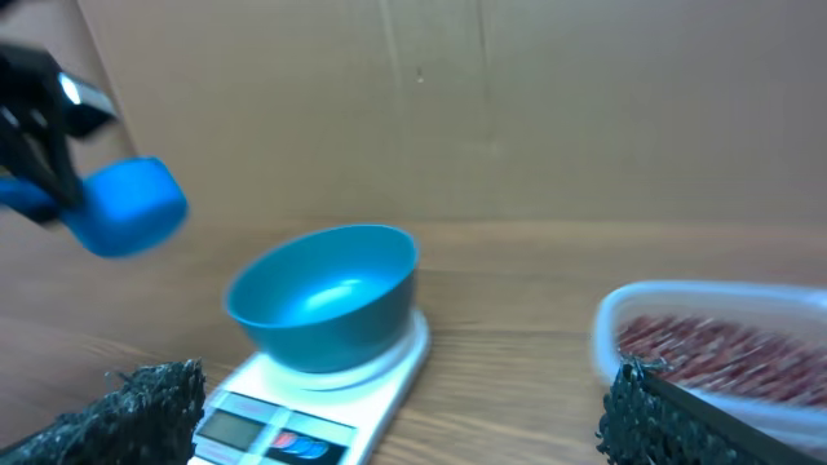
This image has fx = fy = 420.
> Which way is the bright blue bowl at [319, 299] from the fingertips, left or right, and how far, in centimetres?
Something like 9.6 cm left.
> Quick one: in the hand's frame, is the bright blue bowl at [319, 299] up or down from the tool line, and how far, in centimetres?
Move 17.4 cm down.
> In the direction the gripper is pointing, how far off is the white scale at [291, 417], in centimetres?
Estimated 16.1 cm.
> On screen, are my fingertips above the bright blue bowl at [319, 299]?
No.
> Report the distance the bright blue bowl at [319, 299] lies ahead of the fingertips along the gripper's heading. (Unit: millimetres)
It's 293 mm.
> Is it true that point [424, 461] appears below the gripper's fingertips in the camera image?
Yes.
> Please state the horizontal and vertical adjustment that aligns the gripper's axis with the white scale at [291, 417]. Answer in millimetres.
You'd move 93 mm left and 195 mm down.
